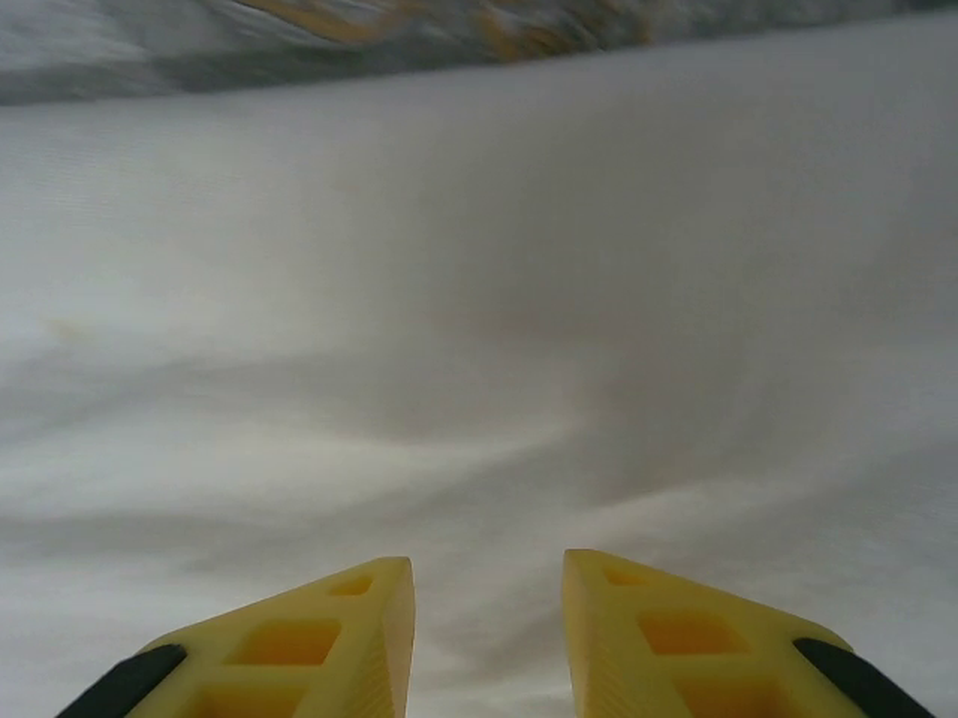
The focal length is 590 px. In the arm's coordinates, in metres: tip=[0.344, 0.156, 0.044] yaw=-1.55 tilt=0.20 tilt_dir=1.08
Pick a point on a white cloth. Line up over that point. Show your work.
White cloth: pixel (476, 322)
Going straight down, the gripper lands at: (510, 487)
Offset right in the image ≈ -0.006 m
Offset up in the image ≈ 0.035 m
Image right, in the arm's axes = (cos(yaw), sin(yaw)) = (cos(-1.55), sin(-1.55)) = (0.021, -1.000)
Image up, in the arm's axes = (-sin(yaw), cos(yaw)) = (1.000, 0.021)
Move = offset right × image right + offset up × image up = -0.006 × (0.021, -1.000) + 0.035 × (1.000, 0.021) = (0.035, 0.007) m
Goal = tip + move = (0.344, 0.156) + (0.035, 0.007) = (0.379, 0.163) m
Length of the move = √(0.035² + 0.007²) = 0.036 m
Lined up before the move (within 0.02 m)? 0.036 ≥ 0.02, so no
